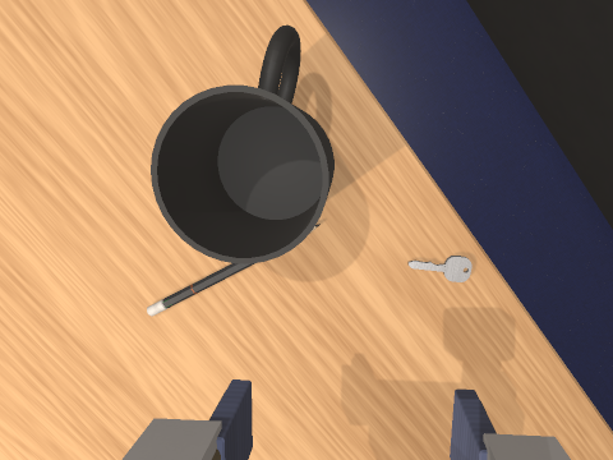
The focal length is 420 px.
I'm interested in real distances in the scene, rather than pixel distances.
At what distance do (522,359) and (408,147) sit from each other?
18.6 cm

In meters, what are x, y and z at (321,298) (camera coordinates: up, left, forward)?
(-0.051, -0.011, 0.317)

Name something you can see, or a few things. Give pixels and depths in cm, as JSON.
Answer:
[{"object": "key", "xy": [447, 267], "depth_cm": 29.9}, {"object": "mug", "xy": [244, 164], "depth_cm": 29.6}, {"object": "pencil", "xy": [198, 286], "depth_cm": 31.5}]

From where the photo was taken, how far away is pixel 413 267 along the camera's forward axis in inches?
11.89

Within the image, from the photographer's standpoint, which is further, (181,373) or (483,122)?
(483,122)

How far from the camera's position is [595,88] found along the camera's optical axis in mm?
684

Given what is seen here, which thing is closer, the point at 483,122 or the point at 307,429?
the point at 307,429

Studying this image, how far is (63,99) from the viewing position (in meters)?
0.302

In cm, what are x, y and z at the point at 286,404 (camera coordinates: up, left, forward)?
(-13.9, 1.5, 33.9)

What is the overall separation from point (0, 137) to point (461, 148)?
2.921 ft

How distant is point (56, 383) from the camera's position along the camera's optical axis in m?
0.352

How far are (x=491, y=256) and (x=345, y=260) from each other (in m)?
0.838

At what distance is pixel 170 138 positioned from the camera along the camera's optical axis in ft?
0.682

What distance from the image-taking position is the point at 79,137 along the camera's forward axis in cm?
30.7

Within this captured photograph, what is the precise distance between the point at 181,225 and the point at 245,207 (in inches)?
3.63

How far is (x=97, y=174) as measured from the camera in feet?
1.022

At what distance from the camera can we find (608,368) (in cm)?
106.0
